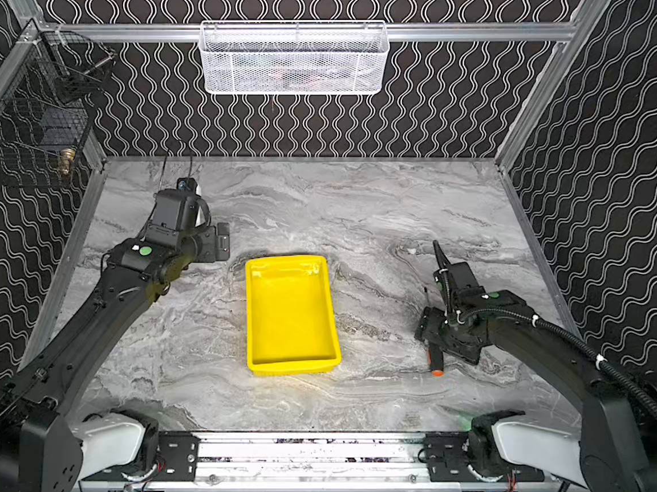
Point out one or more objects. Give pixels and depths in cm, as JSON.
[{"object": "aluminium linear base rail", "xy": [223, 460], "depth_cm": 76.9}, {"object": "aluminium corner frame post", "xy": [543, 96], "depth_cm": 106.7}]
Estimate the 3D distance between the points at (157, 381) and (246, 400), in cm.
18.2
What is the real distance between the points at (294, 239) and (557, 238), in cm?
63.9
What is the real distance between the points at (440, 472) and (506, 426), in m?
0.185
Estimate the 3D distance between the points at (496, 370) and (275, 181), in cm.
68.1
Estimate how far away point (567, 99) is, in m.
1.005
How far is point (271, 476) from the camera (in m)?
0.749
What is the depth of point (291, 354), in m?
0.869
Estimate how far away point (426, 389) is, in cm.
83.7
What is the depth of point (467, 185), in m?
1.172
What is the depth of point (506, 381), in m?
0.846
